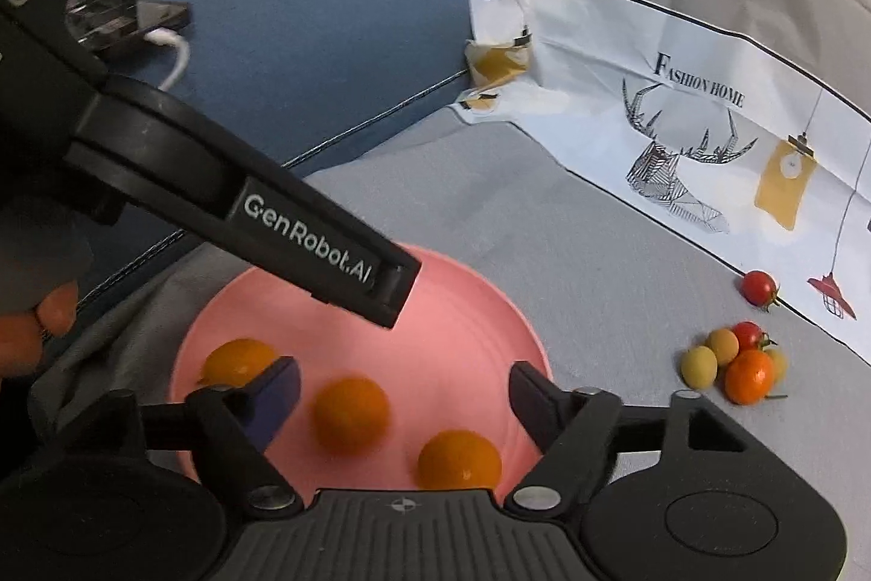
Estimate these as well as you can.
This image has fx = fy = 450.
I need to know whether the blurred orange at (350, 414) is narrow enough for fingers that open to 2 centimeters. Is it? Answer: No
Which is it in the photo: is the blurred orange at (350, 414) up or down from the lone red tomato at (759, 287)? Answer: Down
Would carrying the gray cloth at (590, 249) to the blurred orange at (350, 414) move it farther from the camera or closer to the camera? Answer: Closer
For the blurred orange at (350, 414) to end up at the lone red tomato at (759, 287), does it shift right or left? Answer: Right
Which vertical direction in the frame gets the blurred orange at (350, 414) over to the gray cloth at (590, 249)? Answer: Up
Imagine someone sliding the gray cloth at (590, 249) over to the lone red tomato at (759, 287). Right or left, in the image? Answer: Right
